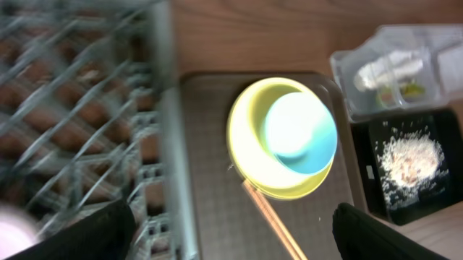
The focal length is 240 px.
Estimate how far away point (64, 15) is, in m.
0.290
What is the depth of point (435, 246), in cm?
46.3
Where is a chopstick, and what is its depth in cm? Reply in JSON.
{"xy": [259, 199], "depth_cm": 34.5}
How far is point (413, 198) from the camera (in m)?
0.461
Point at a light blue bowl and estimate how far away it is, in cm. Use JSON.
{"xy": [299, 127], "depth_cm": 39.3}
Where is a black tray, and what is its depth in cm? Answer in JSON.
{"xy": [407, 209], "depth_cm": 44.6}
